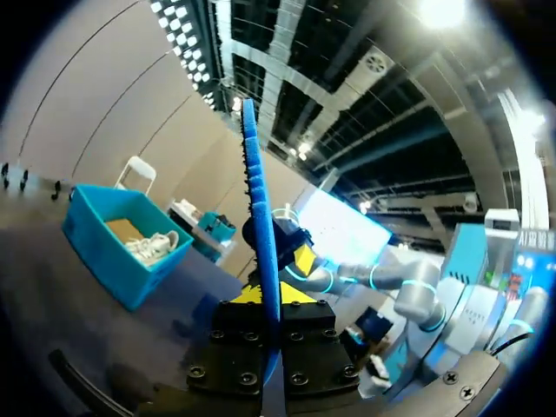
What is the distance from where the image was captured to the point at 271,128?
20.931 ft

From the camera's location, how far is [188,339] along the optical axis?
0.343 meters

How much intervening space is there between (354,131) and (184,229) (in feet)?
15.775

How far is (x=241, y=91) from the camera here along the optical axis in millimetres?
5736

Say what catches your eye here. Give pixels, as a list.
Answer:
- insole (261, 209)

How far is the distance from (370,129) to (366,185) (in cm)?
230.8

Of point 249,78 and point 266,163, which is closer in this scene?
point 266,163

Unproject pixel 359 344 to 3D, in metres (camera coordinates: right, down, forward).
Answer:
(1.089, 1.725, 1.773)

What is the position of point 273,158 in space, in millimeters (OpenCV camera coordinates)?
(-42, -754, 2471)

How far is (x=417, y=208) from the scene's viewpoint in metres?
4.488

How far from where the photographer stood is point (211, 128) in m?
2.334

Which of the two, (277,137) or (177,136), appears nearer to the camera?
(177,136)

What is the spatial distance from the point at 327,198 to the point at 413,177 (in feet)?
12.669

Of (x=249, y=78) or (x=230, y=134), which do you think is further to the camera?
(x=249, y=78)

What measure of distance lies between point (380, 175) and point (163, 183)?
5.715 metres

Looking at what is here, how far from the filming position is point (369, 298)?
2268mm

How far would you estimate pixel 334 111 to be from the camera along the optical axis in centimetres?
401.8

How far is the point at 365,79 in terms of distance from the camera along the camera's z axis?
2.547m
